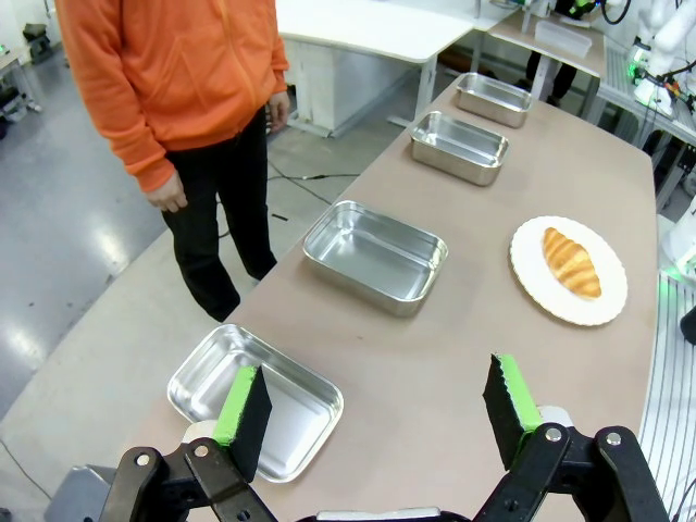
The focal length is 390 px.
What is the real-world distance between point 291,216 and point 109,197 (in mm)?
1105

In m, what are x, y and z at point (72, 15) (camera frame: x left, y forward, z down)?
(0.439, 0.420, -0.400)

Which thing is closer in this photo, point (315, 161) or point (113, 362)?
point (113, 362)

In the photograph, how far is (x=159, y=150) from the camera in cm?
70.7

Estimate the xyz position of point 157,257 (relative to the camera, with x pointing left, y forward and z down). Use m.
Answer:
(0.897, 1.708, -0.045)

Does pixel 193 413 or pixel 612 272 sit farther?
pixel 612 272

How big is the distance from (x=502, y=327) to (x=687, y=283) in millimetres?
686

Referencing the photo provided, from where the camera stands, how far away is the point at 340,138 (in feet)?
7.345

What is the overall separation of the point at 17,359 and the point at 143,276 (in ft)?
2.530

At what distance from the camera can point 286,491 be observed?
39.0 centimetres

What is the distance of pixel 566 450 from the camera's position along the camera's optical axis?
0.278 feet

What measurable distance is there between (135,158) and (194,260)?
0.492 meters

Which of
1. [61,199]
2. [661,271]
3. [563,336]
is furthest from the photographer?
[61,199]

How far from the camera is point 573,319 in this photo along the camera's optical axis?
517mm

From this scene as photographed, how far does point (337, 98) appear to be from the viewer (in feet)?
6.775

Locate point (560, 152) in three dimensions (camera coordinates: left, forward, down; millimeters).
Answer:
(-491, 795, -264)

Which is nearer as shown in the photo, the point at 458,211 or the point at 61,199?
the point at 458,211

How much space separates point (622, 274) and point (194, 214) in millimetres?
983

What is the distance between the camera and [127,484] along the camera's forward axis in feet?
0.253

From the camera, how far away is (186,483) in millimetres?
88

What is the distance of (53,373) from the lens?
4.350ft

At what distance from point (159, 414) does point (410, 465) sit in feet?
1.013

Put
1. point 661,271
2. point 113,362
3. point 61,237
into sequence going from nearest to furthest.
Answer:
point 661,271 → point 113,362 → point 61,237
